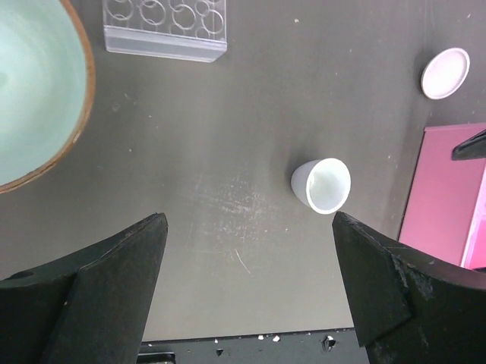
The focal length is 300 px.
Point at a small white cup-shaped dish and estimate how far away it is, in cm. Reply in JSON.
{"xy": [321, 182], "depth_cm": 27.1}
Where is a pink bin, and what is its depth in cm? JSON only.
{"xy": [444, 220], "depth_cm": 29.3}
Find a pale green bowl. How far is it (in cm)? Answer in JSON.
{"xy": [46, 56], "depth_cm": 16.1}
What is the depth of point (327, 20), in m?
0.267
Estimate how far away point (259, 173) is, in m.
0.258
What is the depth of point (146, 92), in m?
0.214
